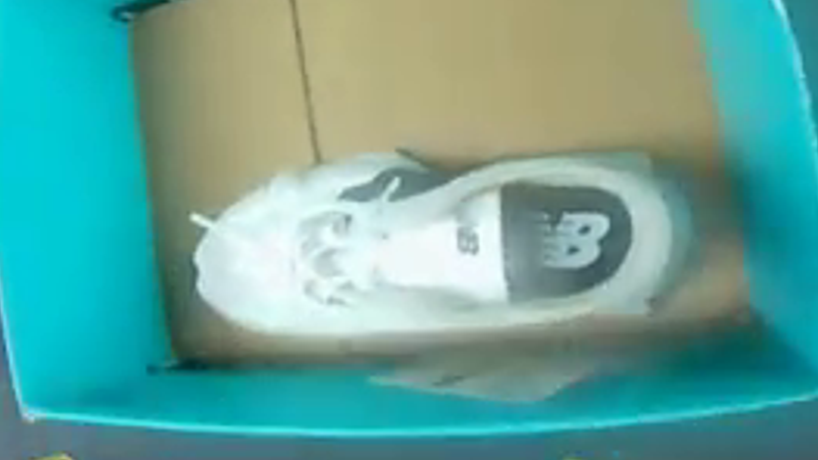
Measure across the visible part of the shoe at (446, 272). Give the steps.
True span ≈ 7.7 cm
Edges: (443, 172), (448, 331)
Span in the image = √((448 − 443)² + (331 − 172)²) = 159 px
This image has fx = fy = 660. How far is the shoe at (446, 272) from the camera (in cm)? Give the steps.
Distance = focal length × true span ÷ span in the image = 660 × 7.7 ÷ 159 = 32.0 cm
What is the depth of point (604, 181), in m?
0.269
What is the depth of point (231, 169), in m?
0.452
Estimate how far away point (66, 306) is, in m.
0.391
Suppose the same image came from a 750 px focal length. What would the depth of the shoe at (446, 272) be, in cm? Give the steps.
Distance = focal length × true span ÷ span in the image = 750 × 7.7 ÷ 159 = 36.3 cm
